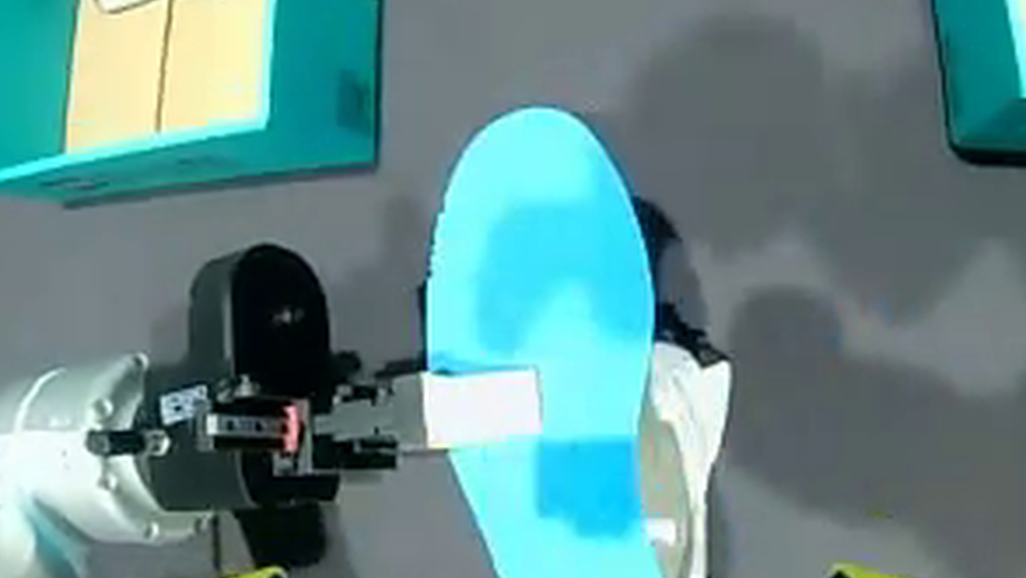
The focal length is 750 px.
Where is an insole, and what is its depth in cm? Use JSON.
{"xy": [537, 281], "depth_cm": 27.1}
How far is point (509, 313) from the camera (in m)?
0.272
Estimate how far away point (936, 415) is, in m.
0.437
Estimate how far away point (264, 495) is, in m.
0.273
